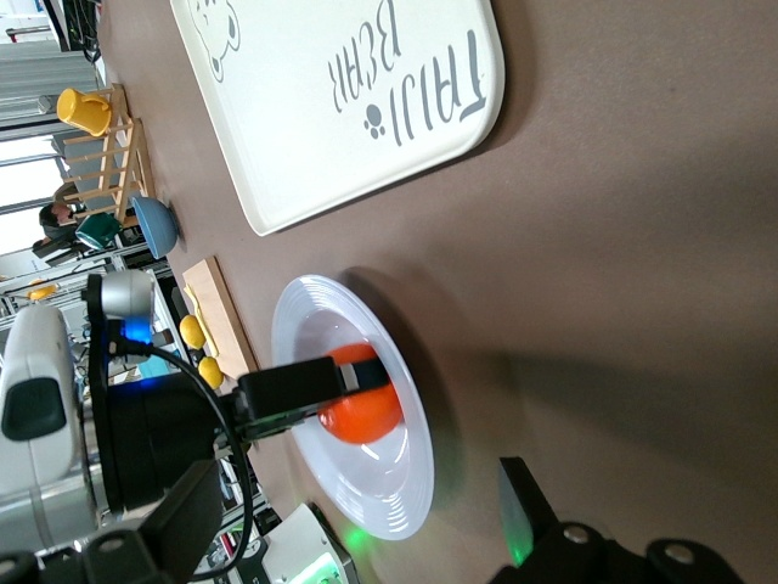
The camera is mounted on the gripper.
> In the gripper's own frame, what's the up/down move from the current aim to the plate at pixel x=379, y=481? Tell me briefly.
Jog 13.3 cm down.
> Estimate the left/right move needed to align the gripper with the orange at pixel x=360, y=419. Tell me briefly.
1.0 cm to the left, more or less.
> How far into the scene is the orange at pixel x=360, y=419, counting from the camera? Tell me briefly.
33.7 cm.
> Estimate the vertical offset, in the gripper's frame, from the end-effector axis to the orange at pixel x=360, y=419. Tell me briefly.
Move the gripper 5.0 cm down.
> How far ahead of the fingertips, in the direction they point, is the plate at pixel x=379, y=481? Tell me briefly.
Close to 23.5 cm.
